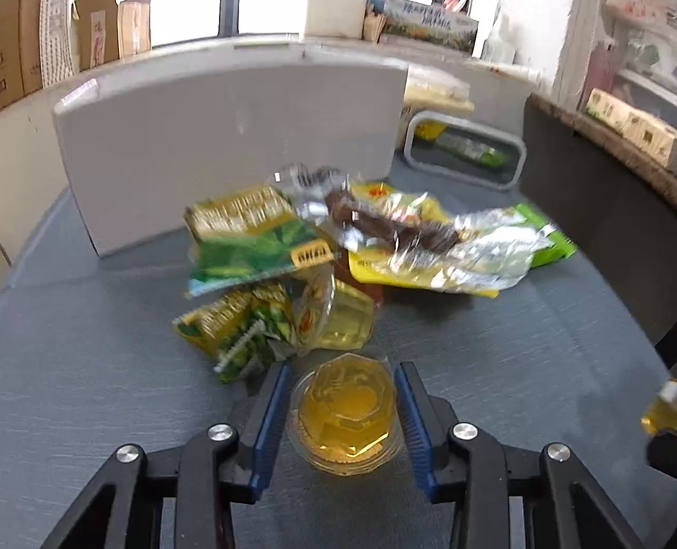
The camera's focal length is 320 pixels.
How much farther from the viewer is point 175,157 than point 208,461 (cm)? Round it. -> 13
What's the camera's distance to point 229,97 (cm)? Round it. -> 19
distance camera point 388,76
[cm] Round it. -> 24
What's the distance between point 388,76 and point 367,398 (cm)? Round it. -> 26
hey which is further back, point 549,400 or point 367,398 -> point 549,400
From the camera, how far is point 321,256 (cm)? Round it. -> 15
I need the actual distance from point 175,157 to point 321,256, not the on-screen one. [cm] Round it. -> 14
